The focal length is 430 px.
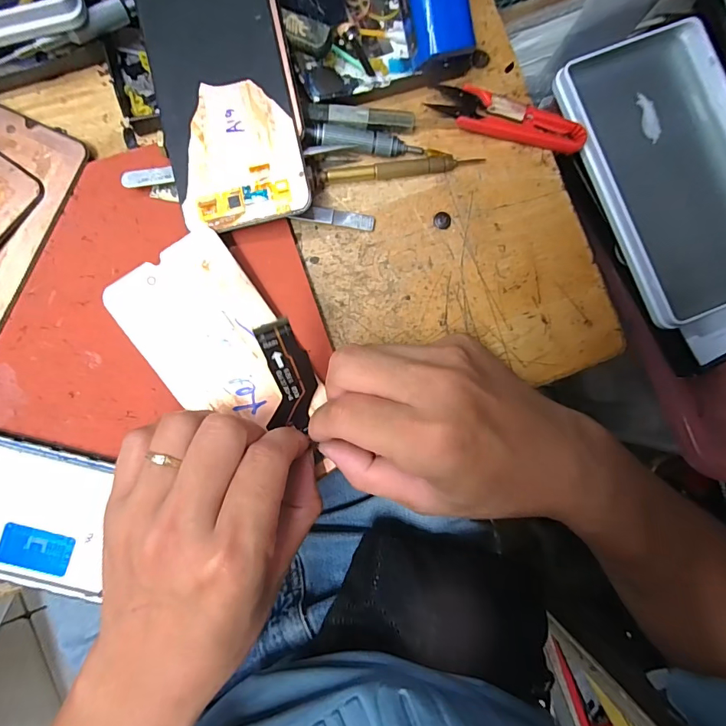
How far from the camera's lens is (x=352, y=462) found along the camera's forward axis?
0.225m

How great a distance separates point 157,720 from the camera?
0.182 m

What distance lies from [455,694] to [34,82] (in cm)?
44.5

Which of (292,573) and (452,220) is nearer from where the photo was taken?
(452,220)

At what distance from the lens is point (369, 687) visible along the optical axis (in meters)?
0.280

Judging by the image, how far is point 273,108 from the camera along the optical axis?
9.09 inches

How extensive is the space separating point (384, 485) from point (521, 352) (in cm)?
11.9

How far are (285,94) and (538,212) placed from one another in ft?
0.535

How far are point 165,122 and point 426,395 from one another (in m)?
0.203

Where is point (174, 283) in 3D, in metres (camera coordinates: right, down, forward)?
(-0.103, -0.043, 0.235)

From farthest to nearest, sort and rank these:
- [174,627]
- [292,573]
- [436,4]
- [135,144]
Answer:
[292,573] > [135,144] > [436,4] > [174,627]

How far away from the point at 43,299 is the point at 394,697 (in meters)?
0.317

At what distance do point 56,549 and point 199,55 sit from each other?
10.74 inches

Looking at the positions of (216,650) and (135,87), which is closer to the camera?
(216,650)

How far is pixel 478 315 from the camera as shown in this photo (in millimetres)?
263

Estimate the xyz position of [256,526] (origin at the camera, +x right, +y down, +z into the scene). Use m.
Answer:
(-0.044, 0.067, 0.177)

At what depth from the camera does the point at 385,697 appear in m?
0.270

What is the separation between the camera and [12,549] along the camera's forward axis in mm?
224

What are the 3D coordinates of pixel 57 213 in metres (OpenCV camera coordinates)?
(-0.172, -0.084, 0.243)

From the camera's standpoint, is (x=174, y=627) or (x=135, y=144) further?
(x=135, y=144)

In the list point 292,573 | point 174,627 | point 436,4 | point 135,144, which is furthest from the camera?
point 292,573

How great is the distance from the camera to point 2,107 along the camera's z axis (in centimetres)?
24.1

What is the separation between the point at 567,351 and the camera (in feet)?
0.868
